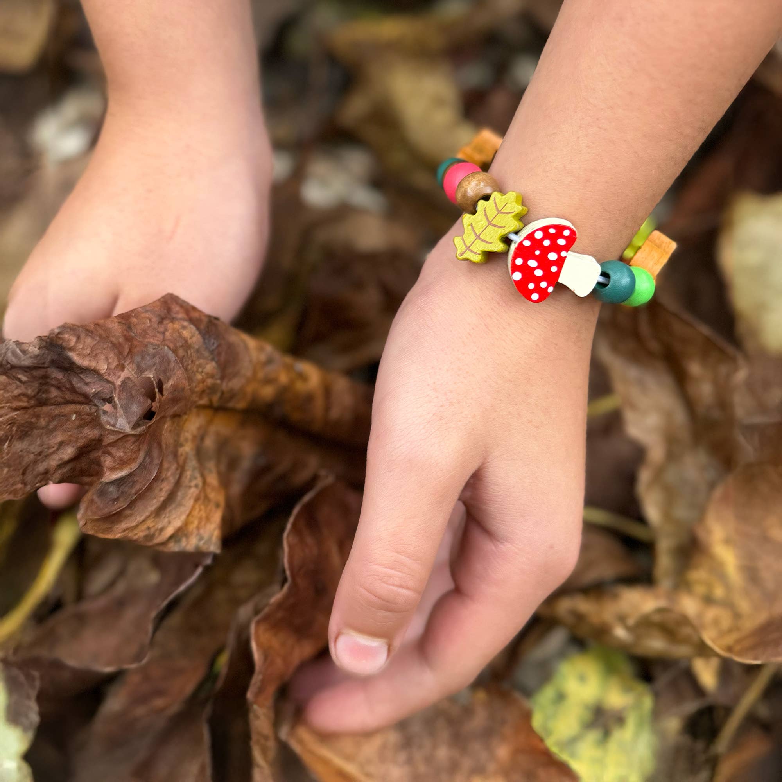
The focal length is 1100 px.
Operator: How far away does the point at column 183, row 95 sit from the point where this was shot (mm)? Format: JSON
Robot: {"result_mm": 306}
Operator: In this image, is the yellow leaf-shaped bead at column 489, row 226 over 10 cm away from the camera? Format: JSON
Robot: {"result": true}
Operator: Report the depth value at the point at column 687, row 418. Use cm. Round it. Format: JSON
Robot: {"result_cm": 32}
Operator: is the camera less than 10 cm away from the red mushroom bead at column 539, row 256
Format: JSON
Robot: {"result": false}
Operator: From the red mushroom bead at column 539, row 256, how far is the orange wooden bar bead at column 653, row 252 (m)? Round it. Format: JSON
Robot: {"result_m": 0.03}
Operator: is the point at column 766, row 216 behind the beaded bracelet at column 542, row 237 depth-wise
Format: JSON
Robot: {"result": true}
